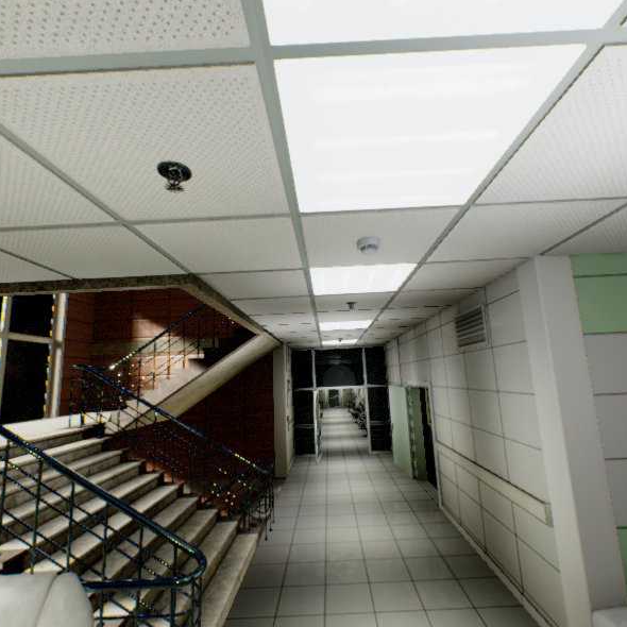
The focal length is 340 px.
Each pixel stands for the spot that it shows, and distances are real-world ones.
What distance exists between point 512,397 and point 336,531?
3.49 metres

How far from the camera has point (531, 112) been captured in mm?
1268

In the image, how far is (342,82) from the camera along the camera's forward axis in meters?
1.12

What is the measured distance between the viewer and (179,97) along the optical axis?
117 centimetres

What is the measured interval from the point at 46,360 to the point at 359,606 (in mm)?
8086

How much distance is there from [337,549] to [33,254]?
4.83 meters

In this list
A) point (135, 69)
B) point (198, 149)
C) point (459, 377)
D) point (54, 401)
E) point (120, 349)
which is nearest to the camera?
point (135, 69)

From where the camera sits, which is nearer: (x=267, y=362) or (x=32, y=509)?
(x=32, y=509)

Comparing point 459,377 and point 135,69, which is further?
point 459,377

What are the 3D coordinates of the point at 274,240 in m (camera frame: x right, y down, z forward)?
(-0.26, -0.50, 2.37)

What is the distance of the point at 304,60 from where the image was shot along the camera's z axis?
1055 millimetres

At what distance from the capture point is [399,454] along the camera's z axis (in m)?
8.37

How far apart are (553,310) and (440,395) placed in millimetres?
3135

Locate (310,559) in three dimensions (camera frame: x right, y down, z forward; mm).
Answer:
(-25, 3236, 4400)

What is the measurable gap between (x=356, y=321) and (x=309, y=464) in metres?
5.30

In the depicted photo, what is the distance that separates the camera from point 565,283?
9.30ft

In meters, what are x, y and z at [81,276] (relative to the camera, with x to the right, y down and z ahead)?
(-1.98, -0.31, 2.98)

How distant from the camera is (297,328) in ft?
21.4

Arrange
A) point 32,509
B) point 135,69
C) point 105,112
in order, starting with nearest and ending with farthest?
point 135,69
point 105,112
point 32,509

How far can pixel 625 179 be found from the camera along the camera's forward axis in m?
1.73

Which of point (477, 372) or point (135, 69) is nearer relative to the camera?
point (135, 69)

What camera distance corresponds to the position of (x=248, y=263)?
279 centimetres

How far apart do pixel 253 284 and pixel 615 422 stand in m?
3.33
